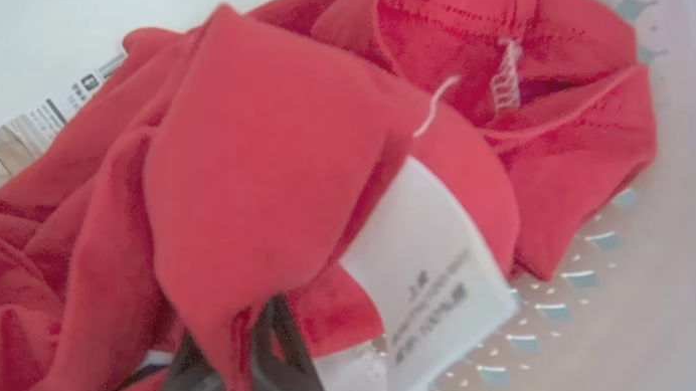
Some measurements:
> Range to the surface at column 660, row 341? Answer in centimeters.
11.3 centimeters
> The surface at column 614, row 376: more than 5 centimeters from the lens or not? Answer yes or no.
yes
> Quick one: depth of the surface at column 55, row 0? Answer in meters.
0.157 meters
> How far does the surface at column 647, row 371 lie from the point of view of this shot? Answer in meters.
0.109 meters
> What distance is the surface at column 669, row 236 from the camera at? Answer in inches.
5.1 inches
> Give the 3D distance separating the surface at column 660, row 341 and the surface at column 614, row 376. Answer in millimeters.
12 millimeters
